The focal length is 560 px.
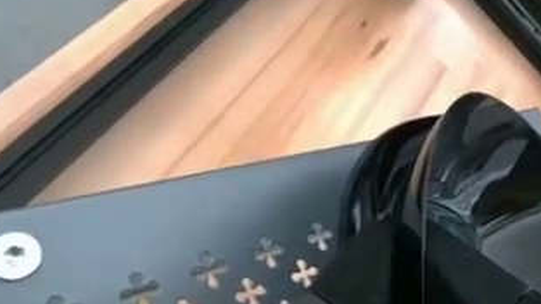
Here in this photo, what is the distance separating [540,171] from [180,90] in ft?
0.657

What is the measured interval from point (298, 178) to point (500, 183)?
0.171 feet

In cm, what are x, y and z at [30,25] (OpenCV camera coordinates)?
(-46.6, -25.1, 118.0)

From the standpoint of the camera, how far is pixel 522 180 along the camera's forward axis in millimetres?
131

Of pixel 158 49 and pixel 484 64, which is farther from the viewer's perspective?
pixel 484 64

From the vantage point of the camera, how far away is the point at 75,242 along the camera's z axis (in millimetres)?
120

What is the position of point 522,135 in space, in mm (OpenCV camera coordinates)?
(62, -4, 130)

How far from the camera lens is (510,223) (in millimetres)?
128

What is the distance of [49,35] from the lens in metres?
1.190

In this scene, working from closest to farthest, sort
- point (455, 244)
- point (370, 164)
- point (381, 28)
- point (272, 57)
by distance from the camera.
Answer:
1. point (455, 244)
2. point (370, 164)
3. point (272, 57)
4. point (381, 28)

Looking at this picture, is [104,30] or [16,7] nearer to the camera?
[104,30]

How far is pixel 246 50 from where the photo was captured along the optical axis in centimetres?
32.3

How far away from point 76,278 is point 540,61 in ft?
1.500

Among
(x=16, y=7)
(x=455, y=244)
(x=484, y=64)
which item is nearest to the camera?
(x=455, y=244)

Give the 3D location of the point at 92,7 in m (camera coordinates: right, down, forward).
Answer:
(-0.372, -0.307, 1.256)

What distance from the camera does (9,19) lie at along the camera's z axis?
116.6 cm

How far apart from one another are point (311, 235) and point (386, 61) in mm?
261

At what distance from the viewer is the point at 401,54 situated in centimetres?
39.2

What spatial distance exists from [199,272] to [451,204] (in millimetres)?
58

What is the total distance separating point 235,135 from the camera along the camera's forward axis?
0.988ft

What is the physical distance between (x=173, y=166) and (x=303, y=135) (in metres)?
0.080

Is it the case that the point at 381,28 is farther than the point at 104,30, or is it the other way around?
the point at 381,28

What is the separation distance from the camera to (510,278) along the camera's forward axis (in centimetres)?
7.5
